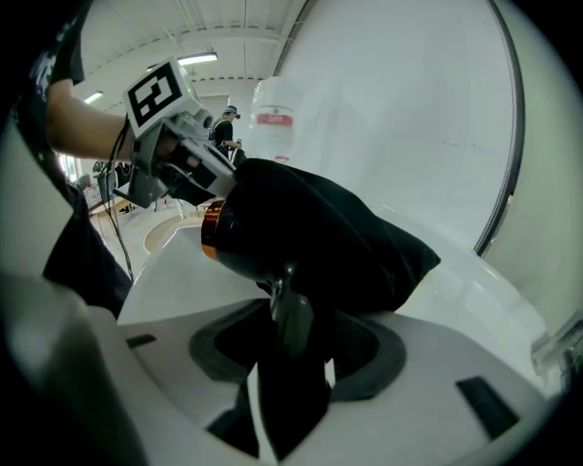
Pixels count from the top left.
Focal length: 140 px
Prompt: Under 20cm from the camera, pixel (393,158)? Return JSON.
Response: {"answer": false}

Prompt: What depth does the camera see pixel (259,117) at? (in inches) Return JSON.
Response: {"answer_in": 22.9}

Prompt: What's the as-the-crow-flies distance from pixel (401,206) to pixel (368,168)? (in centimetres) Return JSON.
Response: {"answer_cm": 18.1}

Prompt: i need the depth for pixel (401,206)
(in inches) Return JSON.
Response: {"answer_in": 12.5}

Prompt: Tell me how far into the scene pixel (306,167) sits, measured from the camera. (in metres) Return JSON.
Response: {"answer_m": 0.884}

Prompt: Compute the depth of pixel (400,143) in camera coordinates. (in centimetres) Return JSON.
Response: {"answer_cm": 28.5}

